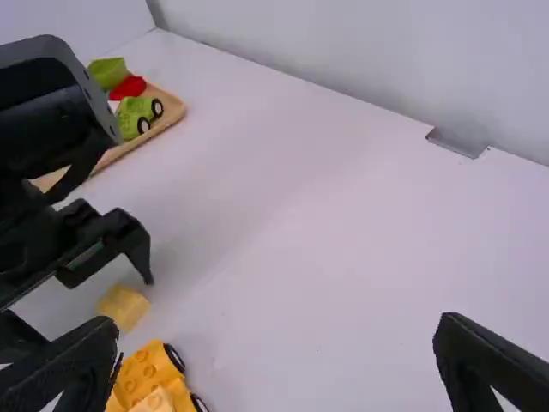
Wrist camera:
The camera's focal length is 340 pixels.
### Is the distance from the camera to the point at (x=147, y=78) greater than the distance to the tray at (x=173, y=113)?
yes

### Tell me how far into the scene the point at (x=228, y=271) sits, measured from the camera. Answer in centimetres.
33.8 cm

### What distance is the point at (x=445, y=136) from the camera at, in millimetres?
424 mm

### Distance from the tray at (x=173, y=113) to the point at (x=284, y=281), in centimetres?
36.0 cm

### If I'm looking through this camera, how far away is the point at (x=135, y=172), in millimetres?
464 mm

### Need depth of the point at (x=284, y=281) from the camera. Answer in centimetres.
32.1 cm

